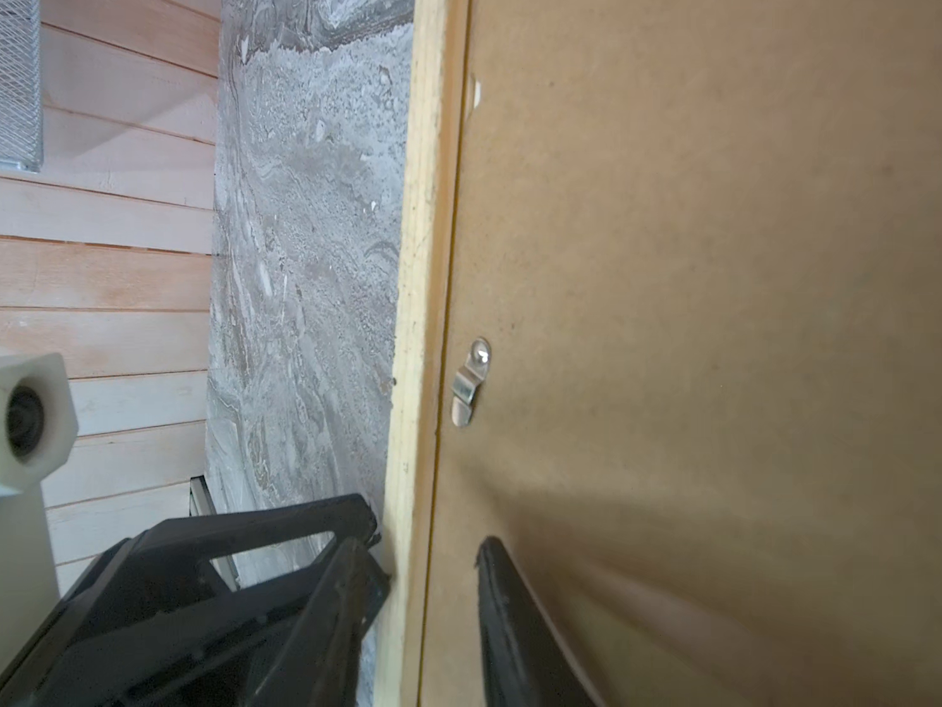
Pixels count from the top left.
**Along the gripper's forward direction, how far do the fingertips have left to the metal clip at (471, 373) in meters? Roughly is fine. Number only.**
0.03

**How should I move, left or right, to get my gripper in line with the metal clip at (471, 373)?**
right

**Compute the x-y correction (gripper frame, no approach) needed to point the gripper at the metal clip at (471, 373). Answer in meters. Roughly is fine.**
right by 0.01, up by 0.03

